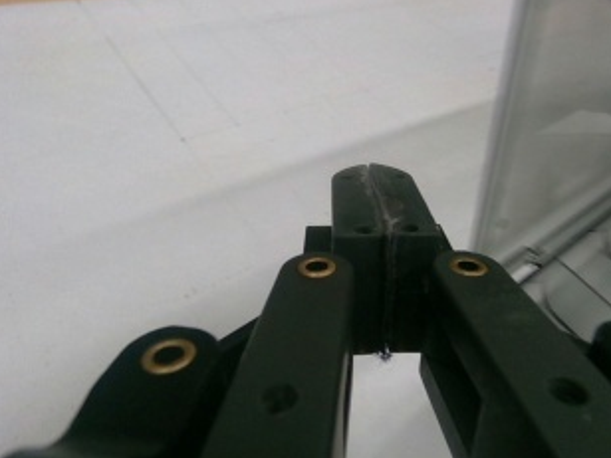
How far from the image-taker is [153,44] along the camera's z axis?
0.276 m

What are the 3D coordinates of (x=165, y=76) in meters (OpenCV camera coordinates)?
(-0.080, -0.088, 0.256)

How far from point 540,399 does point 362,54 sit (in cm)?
29.5

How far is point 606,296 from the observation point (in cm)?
19.2

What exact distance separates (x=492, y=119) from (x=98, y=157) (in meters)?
0.233

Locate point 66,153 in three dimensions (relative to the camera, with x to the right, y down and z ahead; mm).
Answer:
(-109, -34, 207)

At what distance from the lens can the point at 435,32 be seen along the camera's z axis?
0.347 meters

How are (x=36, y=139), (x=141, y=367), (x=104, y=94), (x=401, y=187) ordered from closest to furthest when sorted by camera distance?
(x=141, y=367) < (x=401, y=187) < (x=36, y=139) < (x=104, y=94)

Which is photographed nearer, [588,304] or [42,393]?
[42,393]

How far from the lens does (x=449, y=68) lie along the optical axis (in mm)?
311

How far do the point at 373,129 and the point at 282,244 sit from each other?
0.102 m

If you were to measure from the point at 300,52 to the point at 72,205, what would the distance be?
0.180 metres

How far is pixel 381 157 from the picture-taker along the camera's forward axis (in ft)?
0.773

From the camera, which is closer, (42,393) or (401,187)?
(401,187)

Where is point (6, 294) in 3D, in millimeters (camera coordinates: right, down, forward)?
(-104, 23, 160)

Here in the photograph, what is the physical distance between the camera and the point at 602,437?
0.043 m

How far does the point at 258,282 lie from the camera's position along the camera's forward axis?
0.575ft

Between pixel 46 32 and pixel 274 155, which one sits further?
pixel 46 32

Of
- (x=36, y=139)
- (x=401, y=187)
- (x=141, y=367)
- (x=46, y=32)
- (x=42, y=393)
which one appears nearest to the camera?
(x=141, y=367)

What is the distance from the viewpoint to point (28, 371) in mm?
144

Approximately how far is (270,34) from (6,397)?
0.259 m

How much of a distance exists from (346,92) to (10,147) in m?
0.178

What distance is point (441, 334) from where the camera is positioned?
0.077 metres
